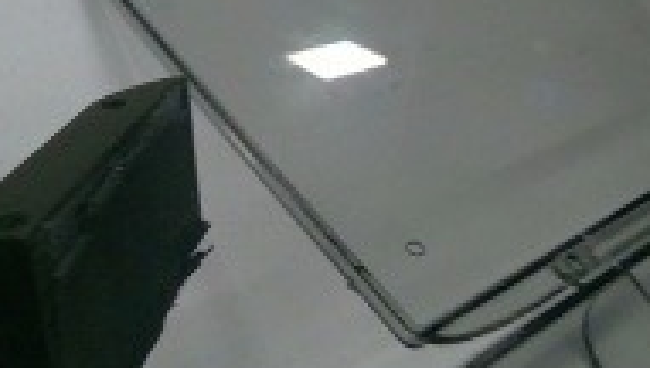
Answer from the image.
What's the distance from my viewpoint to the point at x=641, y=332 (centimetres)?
Somewhere near 17 centimetres.
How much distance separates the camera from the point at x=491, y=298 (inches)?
It's roughly 4 inches from the lens.
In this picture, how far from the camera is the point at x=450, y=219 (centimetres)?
The camera is 14 centimetres from the point at x=450, y=219.
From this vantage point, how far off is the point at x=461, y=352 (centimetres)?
I'd estimate 16 centimetres.
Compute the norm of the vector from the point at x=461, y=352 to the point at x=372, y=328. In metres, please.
Around 0.02 metres, point to point.
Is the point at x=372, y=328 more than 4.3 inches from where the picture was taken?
yes
